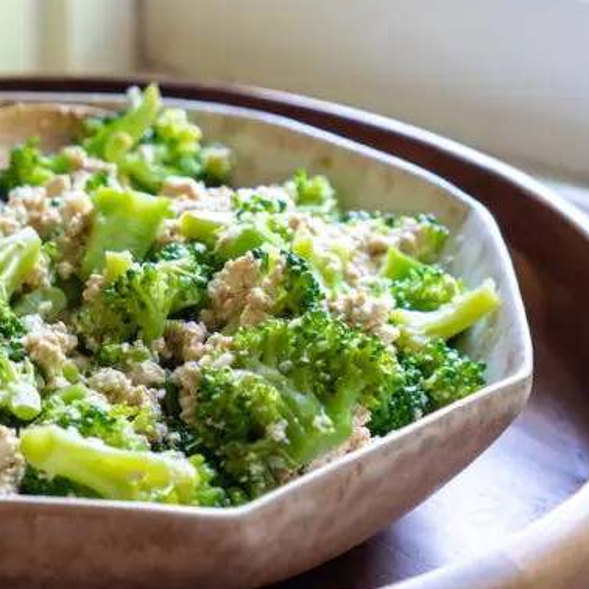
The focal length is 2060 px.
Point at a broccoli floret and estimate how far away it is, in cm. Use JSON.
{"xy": [287, 396], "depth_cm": 53.9}
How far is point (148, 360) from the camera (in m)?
0.567
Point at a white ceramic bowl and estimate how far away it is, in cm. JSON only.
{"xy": [28, 530], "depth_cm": 48.6}
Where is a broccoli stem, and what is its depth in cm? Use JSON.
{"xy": [109, 466], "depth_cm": 51.4}
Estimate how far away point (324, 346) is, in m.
0.546
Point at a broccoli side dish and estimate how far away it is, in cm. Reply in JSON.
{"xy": [69, 328], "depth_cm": 59.5}
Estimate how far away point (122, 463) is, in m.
0.514
